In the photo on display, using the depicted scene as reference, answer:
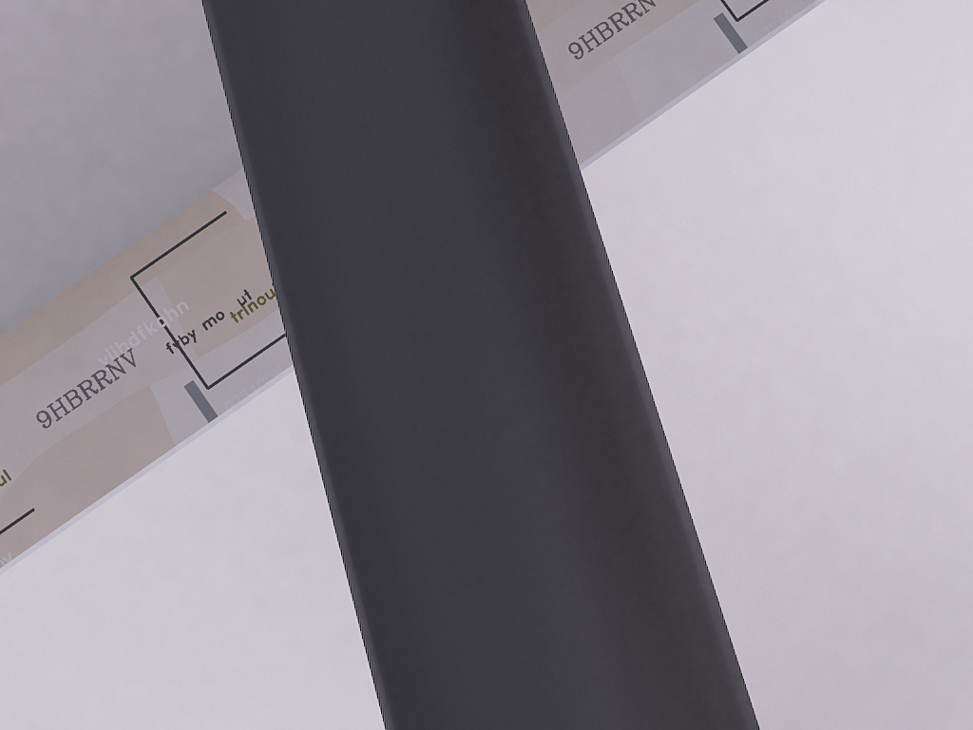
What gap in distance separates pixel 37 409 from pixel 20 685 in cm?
76.3

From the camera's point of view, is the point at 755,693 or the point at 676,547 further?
the point at 755,693

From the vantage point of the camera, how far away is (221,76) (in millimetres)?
507

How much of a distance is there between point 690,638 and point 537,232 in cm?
9.2

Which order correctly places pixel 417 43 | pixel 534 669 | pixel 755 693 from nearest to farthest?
pixel 534 669 < pixel 417 43 < pixel 755 693

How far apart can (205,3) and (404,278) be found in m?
0.11

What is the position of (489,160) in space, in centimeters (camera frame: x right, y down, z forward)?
(0.1, -4.4, 45.8)

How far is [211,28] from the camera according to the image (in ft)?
1.67

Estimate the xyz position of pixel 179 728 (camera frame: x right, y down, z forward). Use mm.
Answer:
(-91, 108, 640)

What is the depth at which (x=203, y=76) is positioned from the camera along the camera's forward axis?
1168 millimetres

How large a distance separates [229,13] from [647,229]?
199 millimetres

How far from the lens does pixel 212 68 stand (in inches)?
45.90

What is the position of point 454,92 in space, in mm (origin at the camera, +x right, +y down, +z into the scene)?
(-7, -59, 464)

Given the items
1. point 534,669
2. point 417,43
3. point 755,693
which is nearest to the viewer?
point 534,669

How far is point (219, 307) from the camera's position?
1.39m

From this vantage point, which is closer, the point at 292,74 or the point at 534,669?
the point at 534,669

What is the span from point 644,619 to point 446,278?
0.269 feet

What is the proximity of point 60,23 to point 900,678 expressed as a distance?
0.51 meters

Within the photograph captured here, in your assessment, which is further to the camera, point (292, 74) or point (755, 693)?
point (755, 693)

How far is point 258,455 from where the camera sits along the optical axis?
64.8cm

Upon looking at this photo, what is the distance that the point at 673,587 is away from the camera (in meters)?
0.43

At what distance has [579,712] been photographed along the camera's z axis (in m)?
0.41

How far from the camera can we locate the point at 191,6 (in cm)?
105.2
